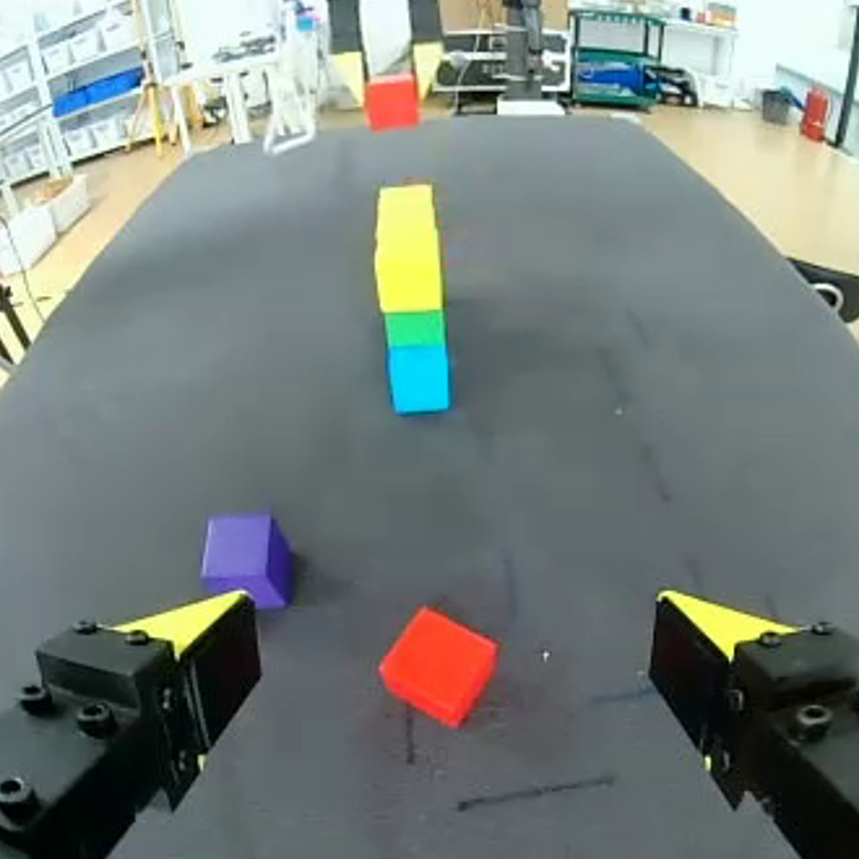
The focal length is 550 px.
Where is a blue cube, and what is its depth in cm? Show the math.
Location: (420, 386)
Opposite edges: (417, 348), (421, 413)
Size in the image = √((421 - 417)² + (413 - 348)²) = 65 px
Physical size ≈ 3.6 cm
Depth = focal length · physical size / size in the image = 550 · 3.6 / 65 = 30.5 cm
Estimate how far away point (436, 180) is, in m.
0.54
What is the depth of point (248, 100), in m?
3.31
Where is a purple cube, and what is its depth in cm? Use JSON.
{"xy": [245, 555], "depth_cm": 20.2}
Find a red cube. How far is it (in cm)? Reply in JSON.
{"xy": [438, 667], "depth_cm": 17.2}
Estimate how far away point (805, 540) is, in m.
0.23
